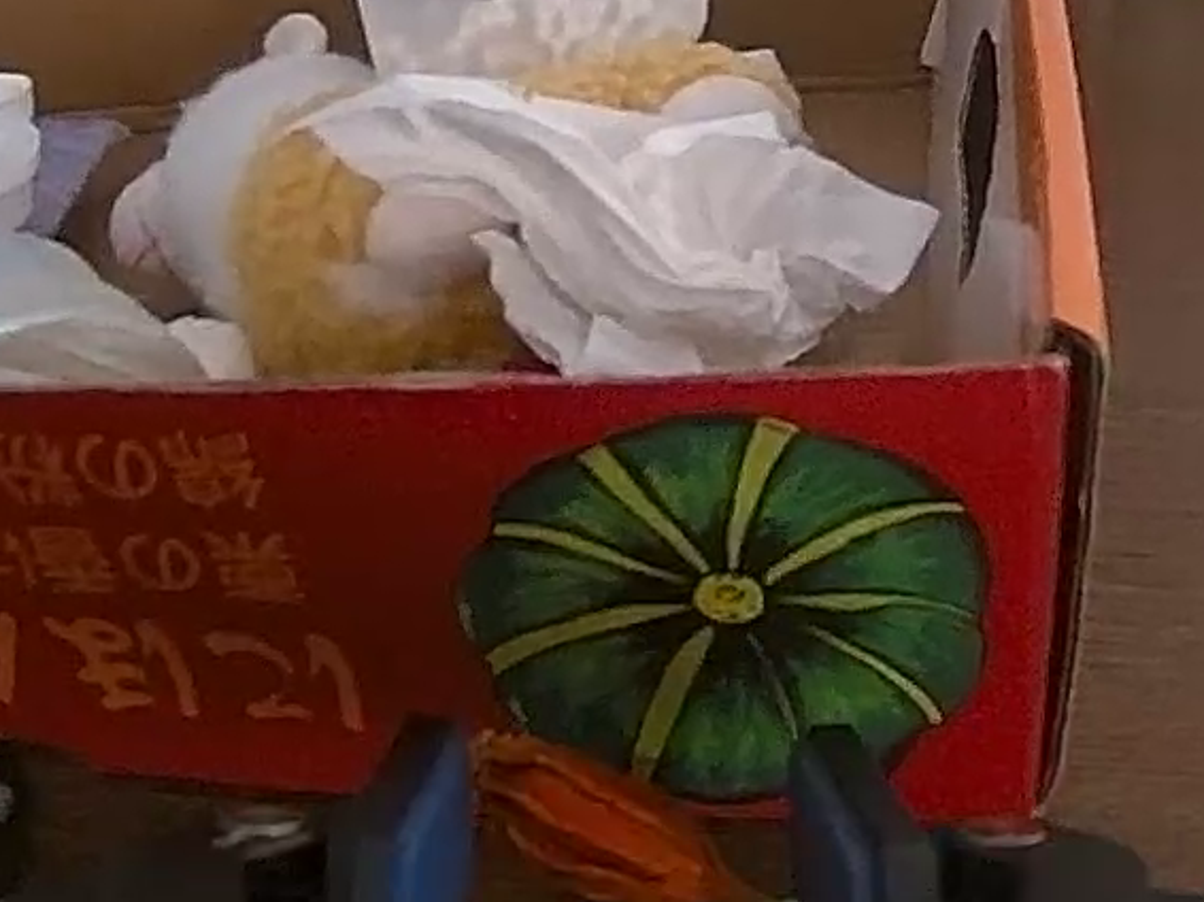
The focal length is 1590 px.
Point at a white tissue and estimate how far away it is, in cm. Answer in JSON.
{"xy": [645, 245], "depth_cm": 20.9}
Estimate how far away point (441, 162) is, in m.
0.226
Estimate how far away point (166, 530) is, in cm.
18.0
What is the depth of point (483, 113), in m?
0.216
